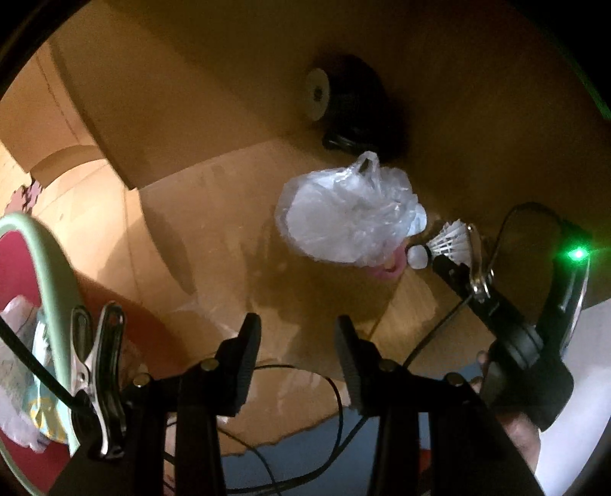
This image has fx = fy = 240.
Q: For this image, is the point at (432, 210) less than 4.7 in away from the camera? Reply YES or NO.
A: NO
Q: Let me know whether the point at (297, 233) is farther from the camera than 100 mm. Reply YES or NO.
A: YES
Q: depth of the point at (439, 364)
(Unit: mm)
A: approx. 203 mm
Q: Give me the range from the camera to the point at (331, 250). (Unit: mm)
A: approx. 206 mm
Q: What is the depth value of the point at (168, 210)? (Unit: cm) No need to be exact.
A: approx. 24 cm
